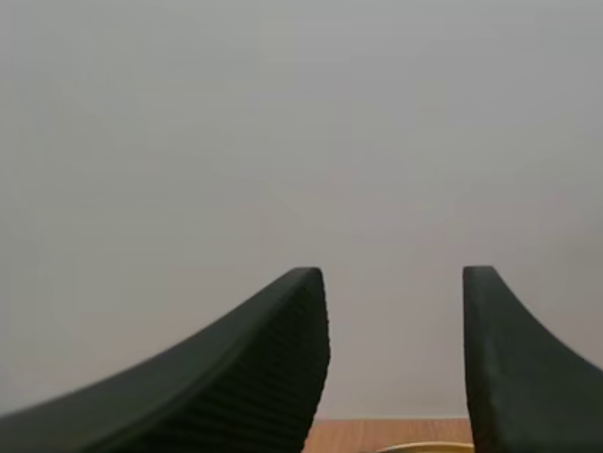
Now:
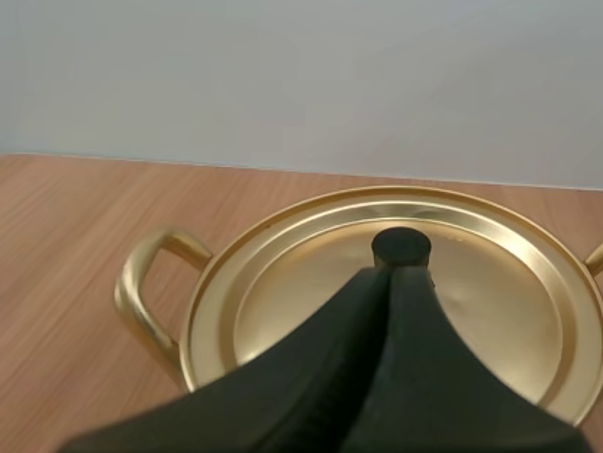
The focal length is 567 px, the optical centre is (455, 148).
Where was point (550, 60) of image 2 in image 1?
[561, 289]
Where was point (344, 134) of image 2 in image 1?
[369, 374]
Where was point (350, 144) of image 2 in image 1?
[374, 384]
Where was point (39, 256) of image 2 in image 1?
out of view
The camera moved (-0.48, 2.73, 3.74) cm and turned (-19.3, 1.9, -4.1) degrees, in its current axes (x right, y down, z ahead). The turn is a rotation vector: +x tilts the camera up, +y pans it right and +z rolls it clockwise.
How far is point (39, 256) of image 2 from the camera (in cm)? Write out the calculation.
Match in image 1: out of view, so can't triangulate
Depth by eye ≈ 33.8 cm
